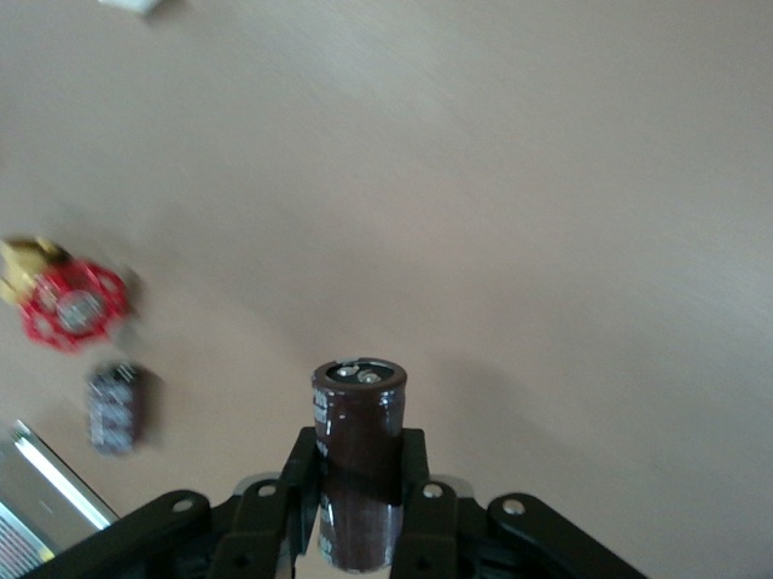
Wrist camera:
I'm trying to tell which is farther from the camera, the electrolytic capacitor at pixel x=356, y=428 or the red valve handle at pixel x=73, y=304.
The red valve handle
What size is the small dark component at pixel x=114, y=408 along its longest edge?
Approximately 5.4 cm
